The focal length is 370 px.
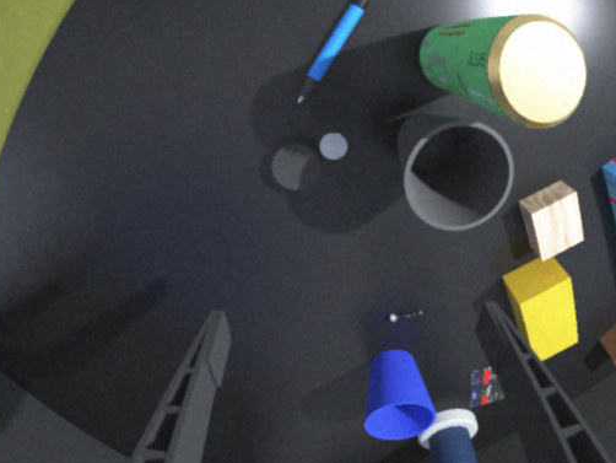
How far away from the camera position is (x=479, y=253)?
0.320 metres

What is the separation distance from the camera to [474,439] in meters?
0.485

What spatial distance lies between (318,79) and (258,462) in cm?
59.0

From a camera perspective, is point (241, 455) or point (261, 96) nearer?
point (261, 96)

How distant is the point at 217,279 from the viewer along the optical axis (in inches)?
13.77

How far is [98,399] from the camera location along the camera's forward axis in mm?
485

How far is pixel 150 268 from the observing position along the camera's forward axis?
0.349m

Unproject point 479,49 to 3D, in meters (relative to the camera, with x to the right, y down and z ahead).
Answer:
(0.075, -0.082, 0.136)

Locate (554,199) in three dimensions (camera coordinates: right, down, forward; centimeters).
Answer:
(21.1, -3.0, 26.5)

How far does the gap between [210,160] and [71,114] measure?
0.143 meters

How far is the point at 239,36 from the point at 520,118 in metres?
0.203

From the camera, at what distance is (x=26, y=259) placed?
356 millimetres

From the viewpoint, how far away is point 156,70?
257mm

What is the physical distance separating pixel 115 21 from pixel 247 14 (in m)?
0.111

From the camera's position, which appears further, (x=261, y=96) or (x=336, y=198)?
(x=336, y=198)

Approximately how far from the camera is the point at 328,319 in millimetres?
367

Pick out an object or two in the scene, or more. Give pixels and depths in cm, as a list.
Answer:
- can (509,66): 12.4 cm
- pen (335,43): 23.5 cm
- cup (453,170): 26.2 cm
- block (552,220): 26.9 cm
- coin (333,145): 28.0 cm
- bolt (404,315): 35.3 cm

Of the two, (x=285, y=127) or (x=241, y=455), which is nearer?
(x=285, y=127)
